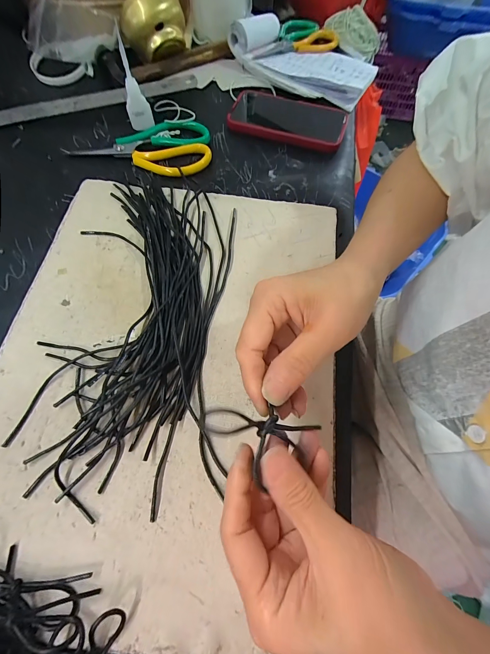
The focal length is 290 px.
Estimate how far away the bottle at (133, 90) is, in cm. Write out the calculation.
Edges: (117, 25), (151, 127)
Actual size: about 13.7 cm
Apparent size = sqrt((151 - 117)^2 + (127 - 25)^2) = 108 px
Distance from the camera = focal length * actual size / apparent size = 290 * 13.7 / 108 = 36.8 cm
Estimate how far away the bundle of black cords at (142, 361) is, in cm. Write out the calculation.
Edges: (170, 188), (155, 521)
Actual size: about 30.9 cm
Apparent size = sqrt((170 - 155)^2 + (521 - 188)^2) = 333 px
Distance from the camera = focal length * actual size / apparent size = 290 * 30.9 / 333 = 26.9 cm
